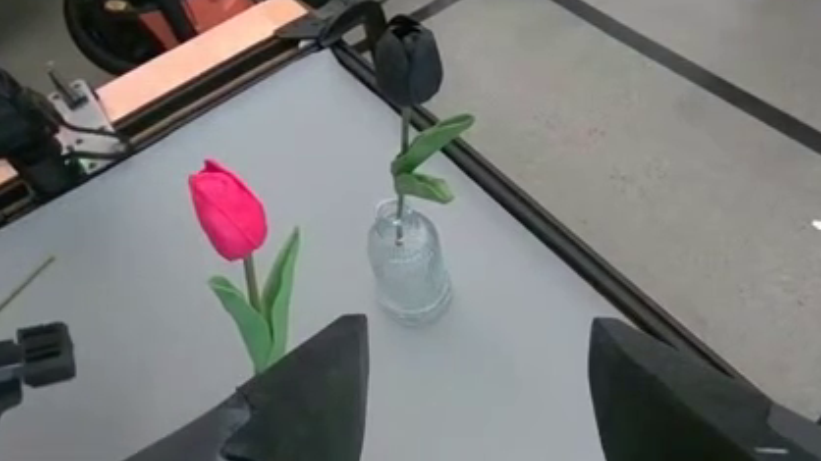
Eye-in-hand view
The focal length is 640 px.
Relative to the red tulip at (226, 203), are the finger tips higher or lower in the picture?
lower
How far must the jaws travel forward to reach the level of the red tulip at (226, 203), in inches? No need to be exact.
7
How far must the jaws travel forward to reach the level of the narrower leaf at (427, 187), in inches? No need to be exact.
11
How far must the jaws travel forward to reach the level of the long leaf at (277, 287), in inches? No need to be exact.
7
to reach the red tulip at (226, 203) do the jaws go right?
no
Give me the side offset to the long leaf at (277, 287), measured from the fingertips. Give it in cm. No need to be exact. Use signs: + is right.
-8
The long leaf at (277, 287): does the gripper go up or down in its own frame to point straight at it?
down
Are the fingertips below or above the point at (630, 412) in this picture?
above
